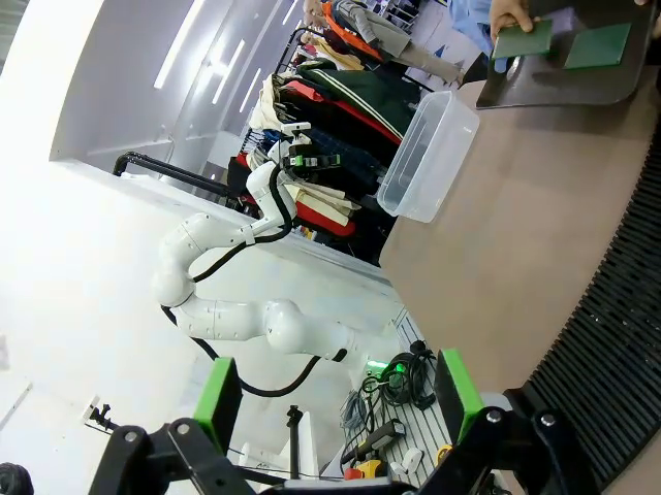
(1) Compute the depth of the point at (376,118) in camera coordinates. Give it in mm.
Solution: 1833
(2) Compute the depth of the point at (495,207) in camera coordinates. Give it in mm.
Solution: 637
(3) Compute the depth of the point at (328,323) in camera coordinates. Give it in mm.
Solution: 1026
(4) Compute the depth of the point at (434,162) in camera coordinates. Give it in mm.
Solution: 793
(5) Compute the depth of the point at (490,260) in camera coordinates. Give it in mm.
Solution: 600
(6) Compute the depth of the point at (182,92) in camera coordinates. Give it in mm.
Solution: 3591
